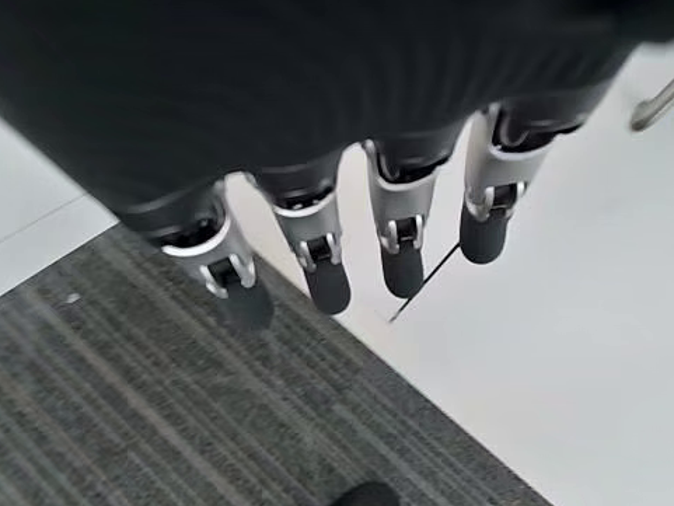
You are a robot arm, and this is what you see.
<question>What's the distance to the point at (282, 286) from the camera position?</question>
<answer>25.7 inches</answer>
<question>What's farther from the viewpoint: the point at (641, 267) or the point at (87, 505)?</question>
<answer>the point at (87, 505)</answer>
<question>What distance separates the point at (418, 432) from the camera?</question>
<answer>25.9 inches</answer>
<question>How far from the camera would you say the point at (290, 281) is?</question>
<answer>25.8 inches</answer>
